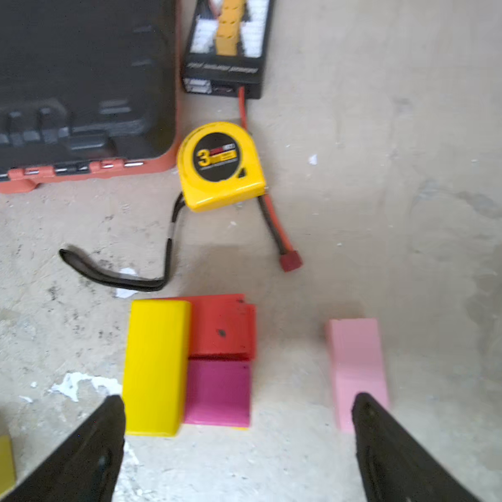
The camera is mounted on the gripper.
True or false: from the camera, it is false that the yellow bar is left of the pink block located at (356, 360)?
false
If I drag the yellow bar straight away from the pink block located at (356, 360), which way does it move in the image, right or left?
left
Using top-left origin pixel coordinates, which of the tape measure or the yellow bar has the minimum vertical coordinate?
the tape measure
